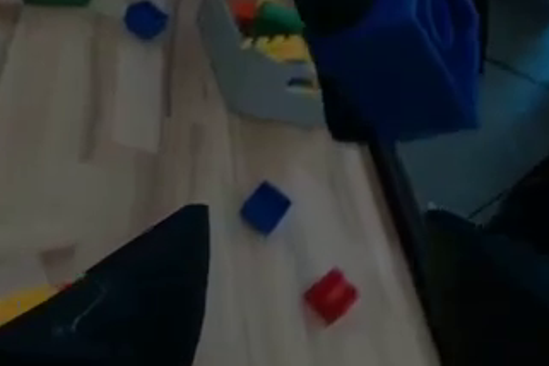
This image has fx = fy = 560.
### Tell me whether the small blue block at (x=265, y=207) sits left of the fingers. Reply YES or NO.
YES.

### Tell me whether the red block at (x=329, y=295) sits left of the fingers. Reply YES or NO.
NO.

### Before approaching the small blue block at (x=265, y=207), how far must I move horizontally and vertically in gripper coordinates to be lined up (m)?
Left 0.013 meters, down 0.165 meters.

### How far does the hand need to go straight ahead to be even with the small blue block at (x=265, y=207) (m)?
Approximately 0.319 meters.

